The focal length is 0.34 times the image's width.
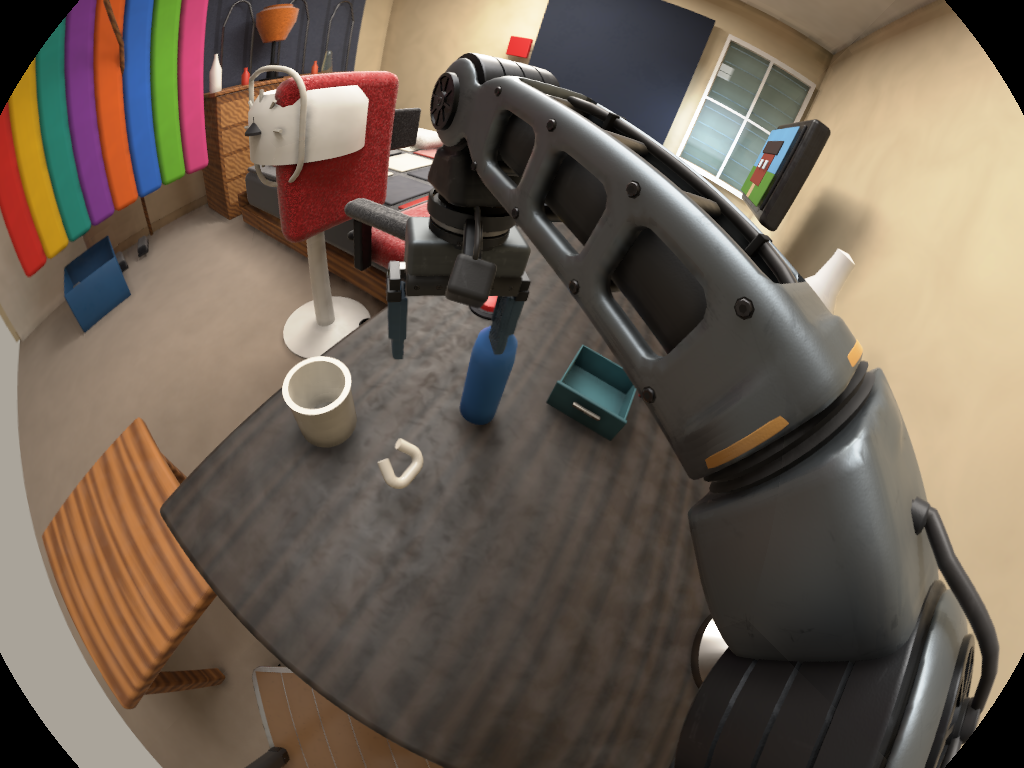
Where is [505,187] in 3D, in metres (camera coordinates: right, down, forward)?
(-0.003, -0.093, 0.147)

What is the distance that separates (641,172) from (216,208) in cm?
370.6

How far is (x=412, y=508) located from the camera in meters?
0.469

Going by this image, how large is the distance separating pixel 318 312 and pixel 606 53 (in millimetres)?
3120

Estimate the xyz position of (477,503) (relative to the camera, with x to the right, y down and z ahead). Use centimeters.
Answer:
(-5.2, 17.9, 49.9)

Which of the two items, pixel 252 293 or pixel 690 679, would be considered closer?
pixel 690 679

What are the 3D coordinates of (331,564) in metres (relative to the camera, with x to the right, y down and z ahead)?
(-0.244, 0.244, 0.384)

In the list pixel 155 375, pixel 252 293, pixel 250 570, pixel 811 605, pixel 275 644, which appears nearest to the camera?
pixel 811 605

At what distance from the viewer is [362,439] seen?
51.5cm

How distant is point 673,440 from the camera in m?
0.106

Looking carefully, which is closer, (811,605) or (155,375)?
(811,605)

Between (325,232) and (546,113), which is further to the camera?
(325,232)

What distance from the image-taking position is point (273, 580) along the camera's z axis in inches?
13.41

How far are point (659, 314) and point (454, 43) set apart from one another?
172.43 inches

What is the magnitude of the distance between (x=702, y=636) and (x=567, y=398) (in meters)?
0.486

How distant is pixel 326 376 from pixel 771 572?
567 millimetres

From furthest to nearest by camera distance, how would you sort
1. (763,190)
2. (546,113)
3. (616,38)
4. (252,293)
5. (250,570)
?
1. (616,38)
2. (252,293)
3. (763,190)
4. (250,570)
5. (546,113)

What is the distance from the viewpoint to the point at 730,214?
0.113 metres

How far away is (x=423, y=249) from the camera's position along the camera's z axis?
23.2cm

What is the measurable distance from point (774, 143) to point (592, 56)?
213.2 centimetres

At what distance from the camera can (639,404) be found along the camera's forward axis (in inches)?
28.20

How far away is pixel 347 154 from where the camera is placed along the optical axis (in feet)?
3.146

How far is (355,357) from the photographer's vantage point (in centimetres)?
61.1
